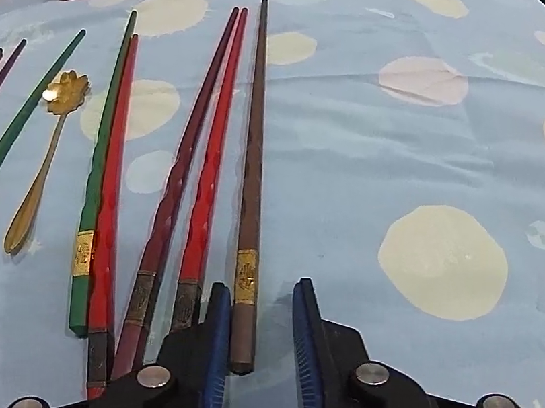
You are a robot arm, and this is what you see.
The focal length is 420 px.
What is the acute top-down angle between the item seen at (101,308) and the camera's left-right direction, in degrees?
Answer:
85
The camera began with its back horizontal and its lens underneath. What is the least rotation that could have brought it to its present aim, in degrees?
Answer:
39
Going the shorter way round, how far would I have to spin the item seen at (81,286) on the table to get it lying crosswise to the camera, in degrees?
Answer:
88
